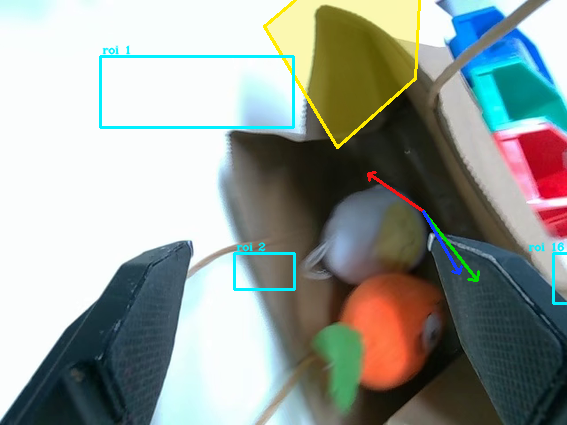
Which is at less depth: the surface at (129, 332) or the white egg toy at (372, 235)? the surface at (129, 332)
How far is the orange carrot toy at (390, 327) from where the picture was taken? 17.0 cm
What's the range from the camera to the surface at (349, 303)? 18.4 cm
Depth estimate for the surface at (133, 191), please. 18.5 cm
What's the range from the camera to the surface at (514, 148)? 42.8 cm
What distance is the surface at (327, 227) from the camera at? 21.4 cm
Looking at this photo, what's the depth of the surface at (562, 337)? 5.7 cm
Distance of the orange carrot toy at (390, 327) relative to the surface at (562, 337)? 11.9 cm
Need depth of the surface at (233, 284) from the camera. 19.0 cm
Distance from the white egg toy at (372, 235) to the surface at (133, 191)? 13.5 cm
